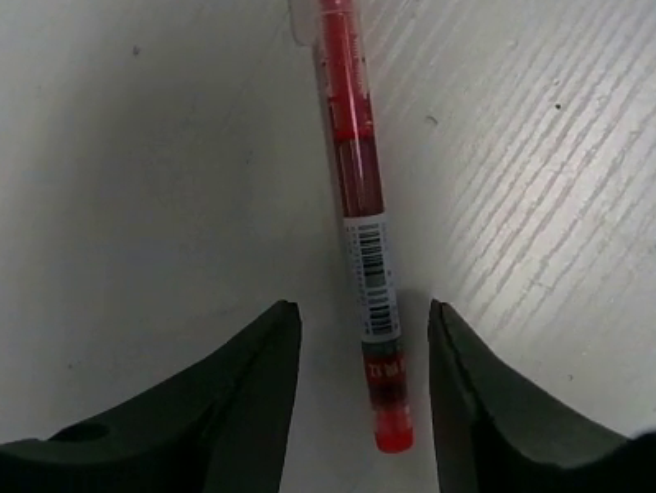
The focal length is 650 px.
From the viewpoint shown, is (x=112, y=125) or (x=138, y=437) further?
(x=112, y=125)

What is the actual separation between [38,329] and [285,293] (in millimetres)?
62

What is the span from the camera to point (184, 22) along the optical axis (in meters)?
0.149

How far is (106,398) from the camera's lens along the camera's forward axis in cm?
16.7

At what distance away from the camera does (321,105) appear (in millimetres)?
149

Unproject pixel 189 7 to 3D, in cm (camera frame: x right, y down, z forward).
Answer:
(-3.1, -5.4, 14.8)

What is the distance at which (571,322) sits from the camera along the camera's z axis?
152mm

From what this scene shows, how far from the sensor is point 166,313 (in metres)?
0.161

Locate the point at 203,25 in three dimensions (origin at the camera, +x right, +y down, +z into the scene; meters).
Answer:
(-0.028, -0.050, 0.149)

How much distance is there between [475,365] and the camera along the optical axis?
0.337ft

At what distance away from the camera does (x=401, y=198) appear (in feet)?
0.494

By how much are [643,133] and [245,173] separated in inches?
3.66

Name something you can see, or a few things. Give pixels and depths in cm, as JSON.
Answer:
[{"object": "red pen", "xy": [354, 155], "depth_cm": 14.4}]

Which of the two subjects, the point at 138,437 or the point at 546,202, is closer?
the point at 138,437

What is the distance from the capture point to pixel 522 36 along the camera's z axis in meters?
0.142

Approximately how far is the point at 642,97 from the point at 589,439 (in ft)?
0.325

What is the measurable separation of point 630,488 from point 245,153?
5.02 inches
